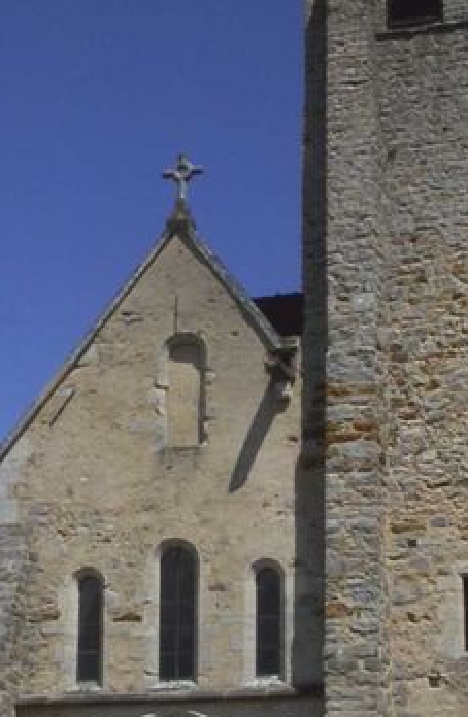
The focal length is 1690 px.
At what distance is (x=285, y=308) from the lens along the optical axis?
76.1 ft

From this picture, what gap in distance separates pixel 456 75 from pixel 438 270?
2.47 m

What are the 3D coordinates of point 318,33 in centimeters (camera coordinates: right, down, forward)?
(104, -401, 2085)

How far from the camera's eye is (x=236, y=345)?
19.6m

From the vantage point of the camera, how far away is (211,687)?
18.2 meters

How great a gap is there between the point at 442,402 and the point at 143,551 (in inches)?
147

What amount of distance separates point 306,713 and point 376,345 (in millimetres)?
4072

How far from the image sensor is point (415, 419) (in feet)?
61.3

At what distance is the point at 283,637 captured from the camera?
719 inches

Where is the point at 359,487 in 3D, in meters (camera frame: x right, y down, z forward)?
(1.34, 1.38, 18.05)

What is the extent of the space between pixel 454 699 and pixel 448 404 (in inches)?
127

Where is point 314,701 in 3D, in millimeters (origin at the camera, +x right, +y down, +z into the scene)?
(847, 3615, 17793)

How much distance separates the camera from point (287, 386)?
1918 centimetres

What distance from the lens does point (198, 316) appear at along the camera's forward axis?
19.9m

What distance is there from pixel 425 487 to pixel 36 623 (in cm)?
463

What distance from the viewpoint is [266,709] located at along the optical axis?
18.0m

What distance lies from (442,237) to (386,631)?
460 centimetres

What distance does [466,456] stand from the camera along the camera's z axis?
18334 mm
